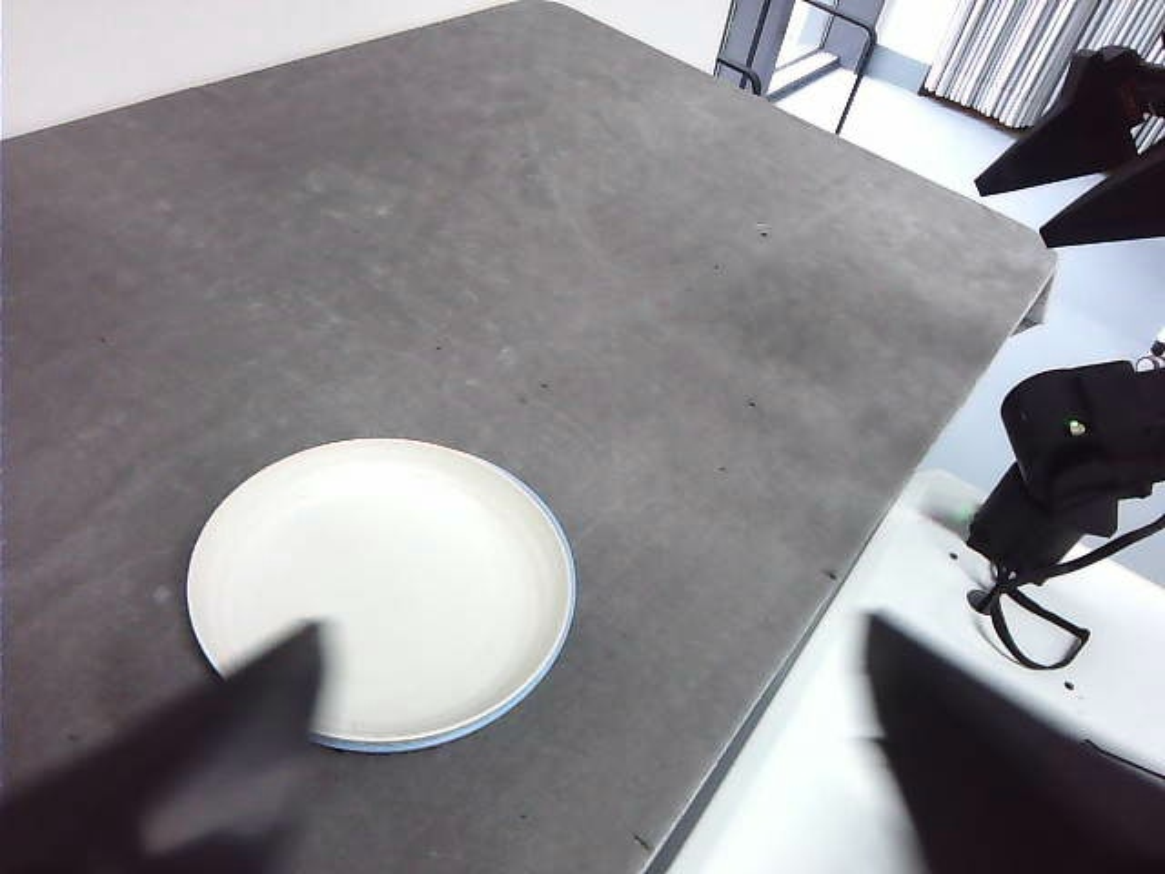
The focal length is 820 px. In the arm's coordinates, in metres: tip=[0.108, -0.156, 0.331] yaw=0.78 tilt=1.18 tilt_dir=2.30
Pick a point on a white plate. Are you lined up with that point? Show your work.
White plate: at (430, 563)
Where the gripper would land if it went straight down: below the picture
Error right in the picture ≈ -0.064 m
Error up in the picture ≈ 0.241 m
Picture right, in the arm's axes = (cos(yaw), sin(yaw)) = (cos(0.78), sin(0.78)) = (0.711, 0.703)
Picture up, in the arm's axes = (-sin(yaw), cos(yaw)) = (-0.703, 0.711)
Move = error right × picture right + error up × picture up = -0.064 × (0.711, 0.703) + 0.241 × (-0.703, 0.711) = (-0.215, 0.126) m
New position = tip + move = (0.108, -0.156) + (-0.215, 0.126) = (-0.107, -0.030) m
Length of the move = √((-0.215)² + 0.126²) = 0.249 m
Lined up (within 0.02 m)? 0.249 ≥ 0.02, so no
